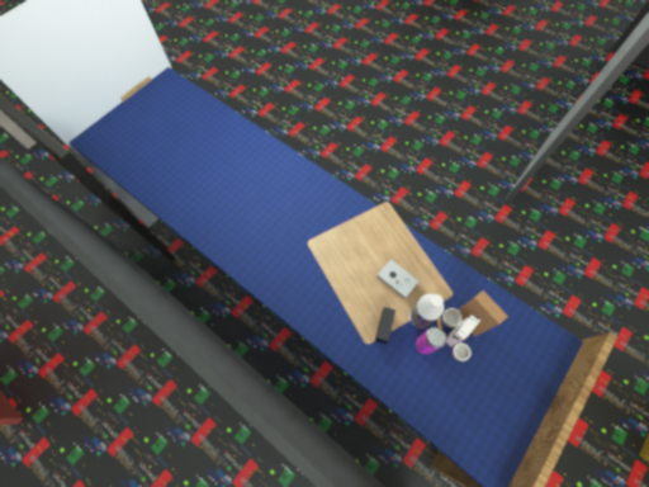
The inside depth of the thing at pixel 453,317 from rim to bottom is 41 mm.
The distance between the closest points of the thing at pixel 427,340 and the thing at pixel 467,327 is 34 mm.
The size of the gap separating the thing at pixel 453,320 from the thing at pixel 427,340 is 56 mm.
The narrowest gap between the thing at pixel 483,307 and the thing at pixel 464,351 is 47 mm.
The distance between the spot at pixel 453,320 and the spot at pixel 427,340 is 191 mm.
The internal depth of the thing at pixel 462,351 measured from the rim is 22 mm.
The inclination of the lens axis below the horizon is 66 deg.
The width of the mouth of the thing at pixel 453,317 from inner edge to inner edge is 49 mm.
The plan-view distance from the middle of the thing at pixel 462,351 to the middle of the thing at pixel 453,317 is 98 mm.
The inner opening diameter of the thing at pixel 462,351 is 39 mm.
